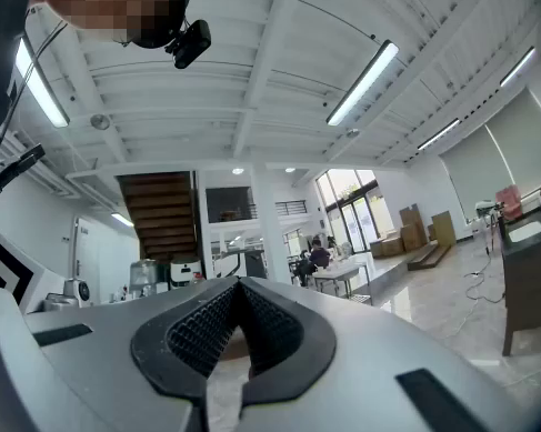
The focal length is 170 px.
The actual distance between the surface at <179, 243> and the surface at <211, 265> is close to 1.65 metres.
The z-distance from the camera to the surface at <243, 268> is 2.45 metres.
The straight-line distance between the surface at <327, 102> and the surface at <166, 67> is 1.96 metres.
The camera depth at the surface at <327, 102> is 1.93 metres.
In camera coordinates, the surface at <166, 67> has a depth of 0.95 metres.
By my estimate, the surface at <211, 265> is 2.09 metres from the camera.
The distance separating the surface at <120, 99> and the surface at <243, 268> is roughly 2.67 metres.
